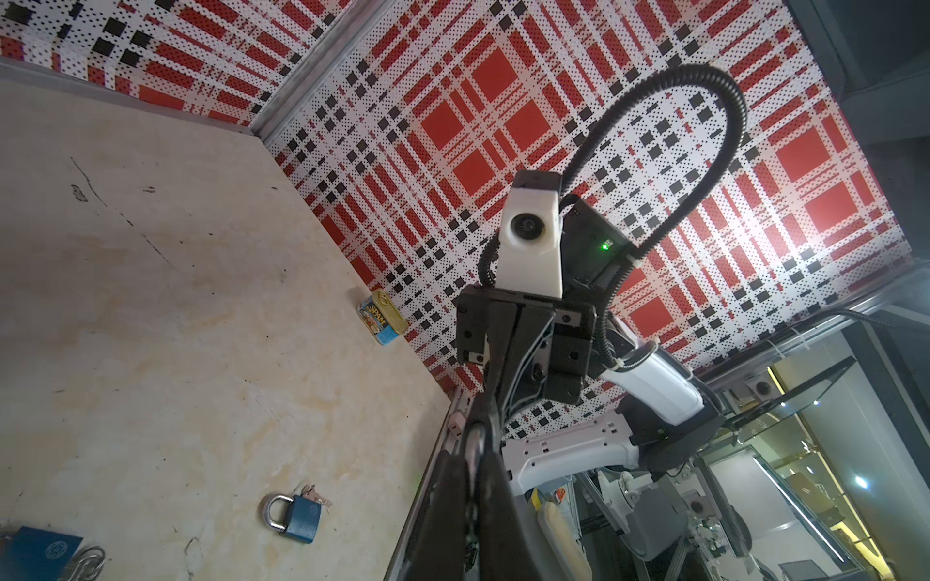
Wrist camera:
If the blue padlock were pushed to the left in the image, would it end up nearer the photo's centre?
no
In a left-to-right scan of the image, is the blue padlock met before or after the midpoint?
before
